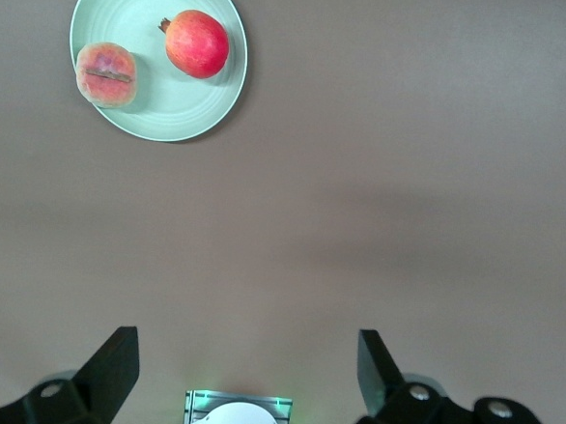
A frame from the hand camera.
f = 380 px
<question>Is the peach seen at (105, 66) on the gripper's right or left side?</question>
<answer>left</answer>
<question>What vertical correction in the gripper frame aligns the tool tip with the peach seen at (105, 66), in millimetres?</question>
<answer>187 up</answer>
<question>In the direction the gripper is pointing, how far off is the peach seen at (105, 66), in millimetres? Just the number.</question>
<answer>306</answer>
